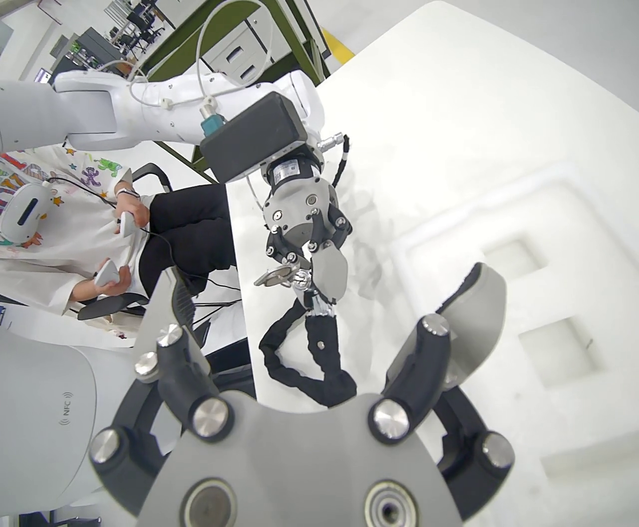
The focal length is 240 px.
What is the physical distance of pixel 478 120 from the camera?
312 mm

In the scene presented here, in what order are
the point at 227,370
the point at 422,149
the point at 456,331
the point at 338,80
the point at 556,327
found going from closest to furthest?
the point at 456,331 < the point at 556,327 < the point at 422,149 < the point at 338,80 < the point at 227,370

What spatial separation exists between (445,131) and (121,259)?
2.941ft

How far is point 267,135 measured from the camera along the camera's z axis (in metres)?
0.15

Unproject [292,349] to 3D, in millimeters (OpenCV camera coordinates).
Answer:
(-27, 144, 359)

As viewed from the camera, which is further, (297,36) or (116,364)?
(297,36)

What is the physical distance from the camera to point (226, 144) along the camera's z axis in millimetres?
158

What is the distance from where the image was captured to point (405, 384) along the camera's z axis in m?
0.07

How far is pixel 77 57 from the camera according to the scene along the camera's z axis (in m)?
3.65

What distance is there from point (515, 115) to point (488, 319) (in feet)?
1.18

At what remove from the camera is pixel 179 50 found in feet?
2.18

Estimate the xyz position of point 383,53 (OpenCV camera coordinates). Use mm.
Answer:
(148, -399, 448)

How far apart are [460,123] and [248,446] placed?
42.7 centimetres

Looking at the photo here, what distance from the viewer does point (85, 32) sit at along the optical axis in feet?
11.24

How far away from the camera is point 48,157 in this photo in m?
0.65

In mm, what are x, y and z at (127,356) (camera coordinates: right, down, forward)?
(-303, 171, 383)

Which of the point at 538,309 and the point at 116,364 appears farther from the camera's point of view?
the point at 116,364

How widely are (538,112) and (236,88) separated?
374 millimetres

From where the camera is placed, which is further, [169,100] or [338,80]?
[338,80]

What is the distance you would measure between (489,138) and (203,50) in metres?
0.81

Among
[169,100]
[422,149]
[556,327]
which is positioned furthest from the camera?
[422,149]

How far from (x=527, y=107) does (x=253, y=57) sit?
1.78m

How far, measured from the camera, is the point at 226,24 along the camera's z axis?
0.61 metres
